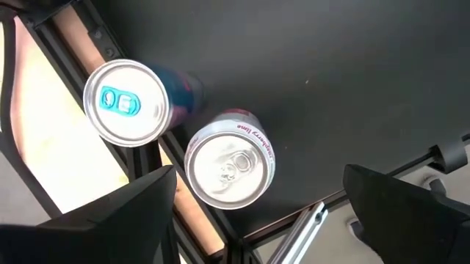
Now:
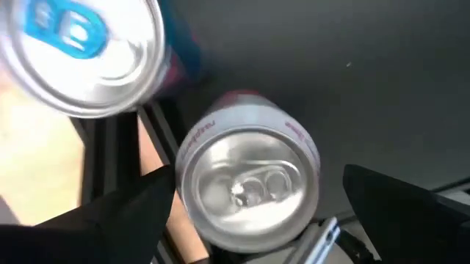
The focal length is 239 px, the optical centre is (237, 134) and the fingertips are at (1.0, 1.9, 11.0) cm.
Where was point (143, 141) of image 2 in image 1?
[163, 157]
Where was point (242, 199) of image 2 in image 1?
[225, 177]
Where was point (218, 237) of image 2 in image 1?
[212, 203]
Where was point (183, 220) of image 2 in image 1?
[201, 218]
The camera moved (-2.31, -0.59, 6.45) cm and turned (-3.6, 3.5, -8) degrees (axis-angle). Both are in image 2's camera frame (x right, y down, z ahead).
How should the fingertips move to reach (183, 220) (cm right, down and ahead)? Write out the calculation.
Same point in image 1: (201, 218)
Lens distortion: small
With the camera's turn undone = (201, 218) rotated by (3.6, -3.5, 8) degrees = (177, 196)
Shift in y = 196 - 220 = -24 px
Pixels from centre = 196 - 134 = 62 px
Depth = (focal length * move down - pixels from centre * move ahead) / shift = (239 * (-0.59) - 62 * 6.45) / (-24) = (-141.01 - 399.9) / (-24) = -540.91 / (-24) = 22.5 cm
Right of the camera = (x - centre x) * depth / focal length = (183 - 237) * 22.5 / 239 = -5.1 cm
Down from the camera = (y - centre y) * depth / focal length = (220 - 134) * 22.5 / 239 = 8.1 cm
From the fingertips = (right, down, depth) - fingertips = (-5.1, 8.1, 22.5) - (1.0, 1.9, 11.0) = (-6.1, 6.2, 11.5) cm
If I closed now, would that point be between the fingertips? no
